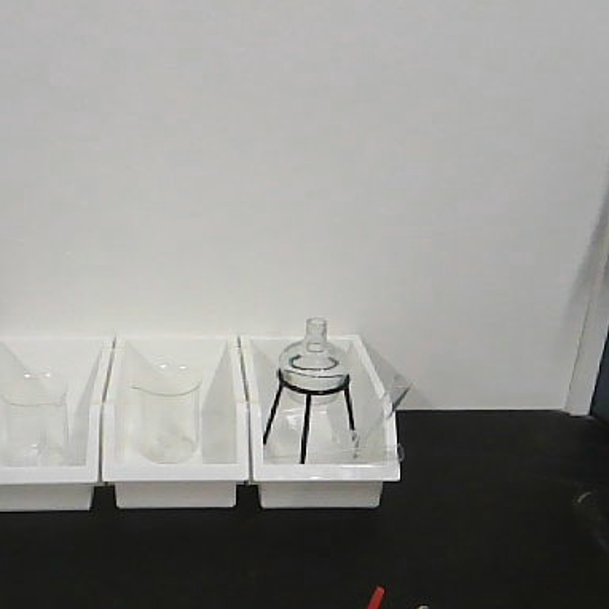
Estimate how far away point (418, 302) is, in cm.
98.7
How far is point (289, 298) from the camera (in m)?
0.987
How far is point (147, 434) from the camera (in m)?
0.987
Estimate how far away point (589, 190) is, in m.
0.939
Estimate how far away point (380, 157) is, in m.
0.918
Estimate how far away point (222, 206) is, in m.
0.939
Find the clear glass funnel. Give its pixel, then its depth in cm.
(377, 392), 88.2 cm
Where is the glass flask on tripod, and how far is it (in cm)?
(313, 372), 88.8 cm
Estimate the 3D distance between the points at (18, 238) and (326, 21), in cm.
42.9
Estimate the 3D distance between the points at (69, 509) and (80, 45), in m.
0.508
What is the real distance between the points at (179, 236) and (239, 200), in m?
0.085
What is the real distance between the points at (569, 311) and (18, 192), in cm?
70.9
